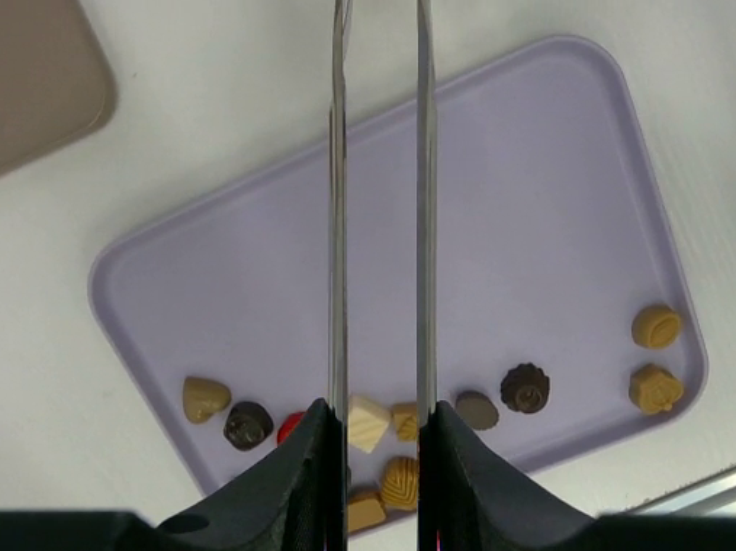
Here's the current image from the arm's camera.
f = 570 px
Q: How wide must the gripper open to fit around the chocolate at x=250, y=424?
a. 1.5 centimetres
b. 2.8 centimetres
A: b
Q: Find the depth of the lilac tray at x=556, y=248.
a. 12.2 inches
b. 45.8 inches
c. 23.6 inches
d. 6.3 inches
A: a
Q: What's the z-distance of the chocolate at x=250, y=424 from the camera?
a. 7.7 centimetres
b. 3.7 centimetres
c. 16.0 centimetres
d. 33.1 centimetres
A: d
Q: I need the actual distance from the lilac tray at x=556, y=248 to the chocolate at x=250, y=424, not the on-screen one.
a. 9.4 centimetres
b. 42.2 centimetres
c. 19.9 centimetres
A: c
